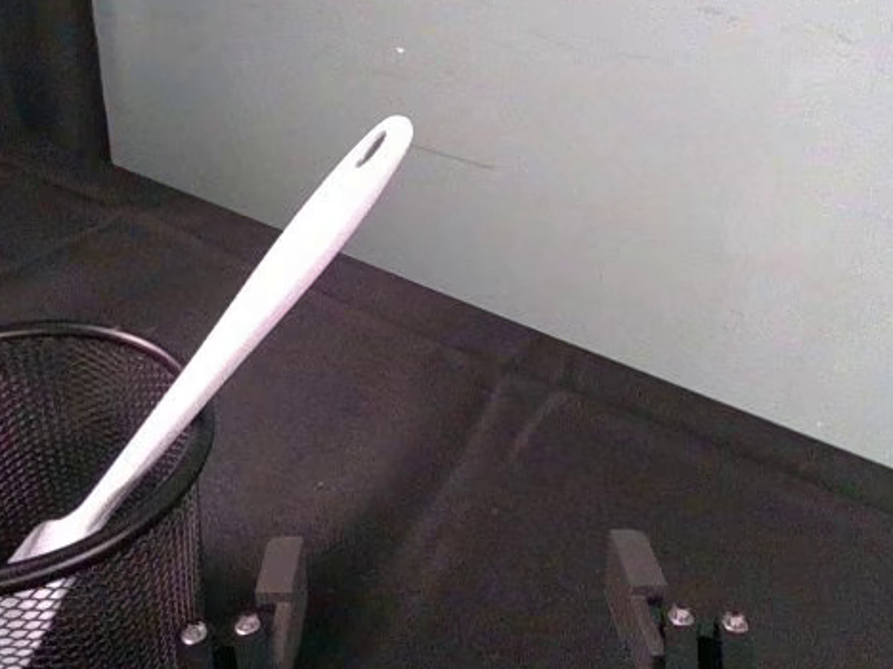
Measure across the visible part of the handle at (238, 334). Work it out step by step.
Real span ~ 12.7 cm
Opposite edges: (86, 530), (405, 119)
Span in the image = sqrt((405 - 86)**2 + (530 - 119)**2) = 520 px
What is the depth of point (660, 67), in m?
0.615
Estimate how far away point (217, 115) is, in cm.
87.6
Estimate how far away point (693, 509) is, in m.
0.311
